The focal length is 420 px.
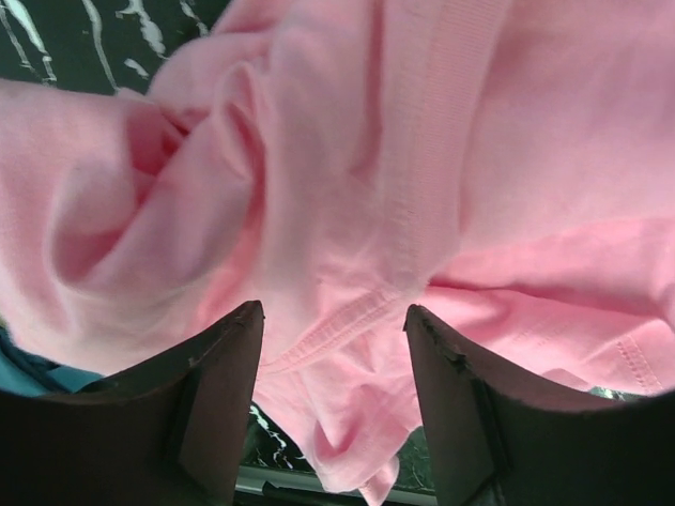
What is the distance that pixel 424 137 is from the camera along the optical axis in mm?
131

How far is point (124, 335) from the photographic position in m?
0.153

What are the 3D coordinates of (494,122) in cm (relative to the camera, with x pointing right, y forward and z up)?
(4.8, 12.8, 4.0)

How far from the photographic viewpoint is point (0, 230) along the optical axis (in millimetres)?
127

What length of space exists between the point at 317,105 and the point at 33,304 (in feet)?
0.374

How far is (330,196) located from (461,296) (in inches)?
3.11

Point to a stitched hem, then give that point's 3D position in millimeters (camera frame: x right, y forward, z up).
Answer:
(424,188), at (29, 139, 21)

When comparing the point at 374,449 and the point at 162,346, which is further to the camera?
the point at 374,449

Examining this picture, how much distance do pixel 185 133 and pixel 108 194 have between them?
0.043 metres

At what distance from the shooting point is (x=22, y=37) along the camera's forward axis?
0.693 feet

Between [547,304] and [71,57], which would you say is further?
[71,57]

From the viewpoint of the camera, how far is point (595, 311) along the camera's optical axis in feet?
0.550

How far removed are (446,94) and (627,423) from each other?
4.08 inches

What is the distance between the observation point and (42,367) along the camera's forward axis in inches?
13.23

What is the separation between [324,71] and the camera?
12.7 cm

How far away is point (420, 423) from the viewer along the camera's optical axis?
0.252m

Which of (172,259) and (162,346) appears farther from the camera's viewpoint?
(162,346)

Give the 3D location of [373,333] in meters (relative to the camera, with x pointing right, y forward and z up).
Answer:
(0.017, 0.196, -0.038)
